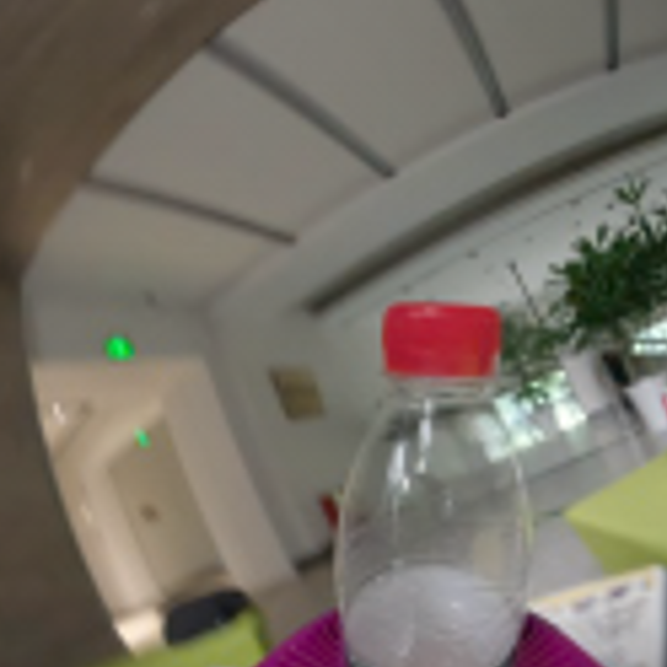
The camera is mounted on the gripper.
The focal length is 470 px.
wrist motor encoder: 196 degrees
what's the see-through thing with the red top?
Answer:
it's a clear plastic bottle with a red cap.
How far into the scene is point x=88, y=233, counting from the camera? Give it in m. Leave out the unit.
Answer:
3.25
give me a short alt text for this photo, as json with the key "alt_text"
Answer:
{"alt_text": "a blurry, tilted close-up taken indoors, with a bright hallway and greenery in the background"}
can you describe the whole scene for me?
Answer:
it's a tilted, blurry indoor view with a clear bottle up close in front of something purple. behind it there's a pale ceiling with dark strips, some green leaves on the right and a lit hallway with green glowing signs on the left. there are also lime green surfaces near the bottom and right edges.
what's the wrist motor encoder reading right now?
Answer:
196 degrees
